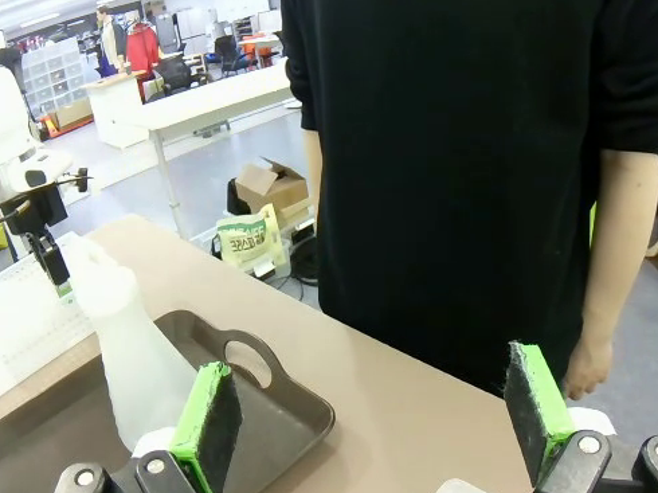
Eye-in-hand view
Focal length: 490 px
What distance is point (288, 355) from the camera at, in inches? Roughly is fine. 21 inches
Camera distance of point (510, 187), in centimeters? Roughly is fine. 39 centimeters
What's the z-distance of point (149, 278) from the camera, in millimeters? 714 millimeters
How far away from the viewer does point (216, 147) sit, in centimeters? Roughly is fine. 438 centimeters
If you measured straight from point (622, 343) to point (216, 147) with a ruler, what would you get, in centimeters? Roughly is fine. 378 centimeters
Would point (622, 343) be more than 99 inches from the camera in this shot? no
